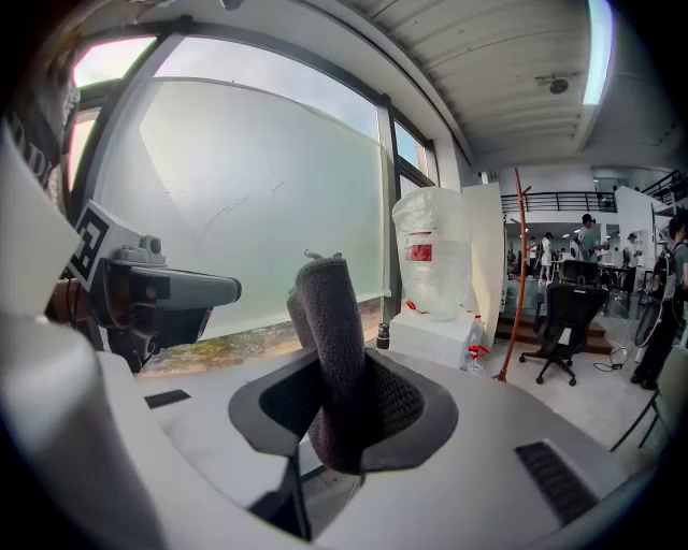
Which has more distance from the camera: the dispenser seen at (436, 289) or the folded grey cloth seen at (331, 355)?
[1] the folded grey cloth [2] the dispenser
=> 2
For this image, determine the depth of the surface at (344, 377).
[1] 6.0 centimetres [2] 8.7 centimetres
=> 2
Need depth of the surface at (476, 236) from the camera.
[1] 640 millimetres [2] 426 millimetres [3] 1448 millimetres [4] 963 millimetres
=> 3
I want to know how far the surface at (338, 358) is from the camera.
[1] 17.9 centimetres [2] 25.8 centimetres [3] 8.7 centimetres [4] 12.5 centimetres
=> 3
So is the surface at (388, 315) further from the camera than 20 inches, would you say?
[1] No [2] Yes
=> 2
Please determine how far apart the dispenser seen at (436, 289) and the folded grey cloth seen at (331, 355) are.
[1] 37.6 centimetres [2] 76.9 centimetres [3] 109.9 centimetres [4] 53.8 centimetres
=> 4
